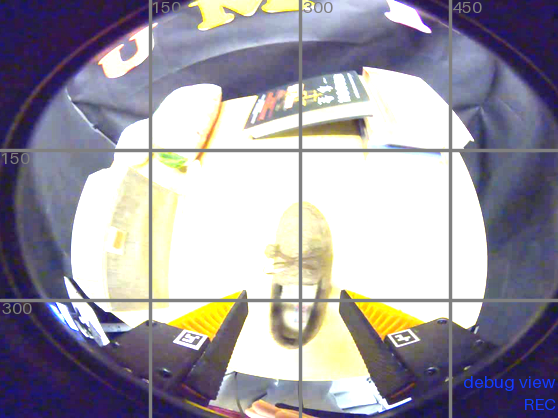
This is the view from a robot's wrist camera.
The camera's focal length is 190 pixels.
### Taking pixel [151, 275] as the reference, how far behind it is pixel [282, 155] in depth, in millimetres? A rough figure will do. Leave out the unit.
105

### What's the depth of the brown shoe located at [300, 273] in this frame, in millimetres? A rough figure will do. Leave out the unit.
203

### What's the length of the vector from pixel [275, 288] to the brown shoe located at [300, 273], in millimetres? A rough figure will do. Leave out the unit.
80

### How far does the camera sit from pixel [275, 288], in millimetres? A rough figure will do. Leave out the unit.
257

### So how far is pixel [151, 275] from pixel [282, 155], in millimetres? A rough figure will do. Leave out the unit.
377

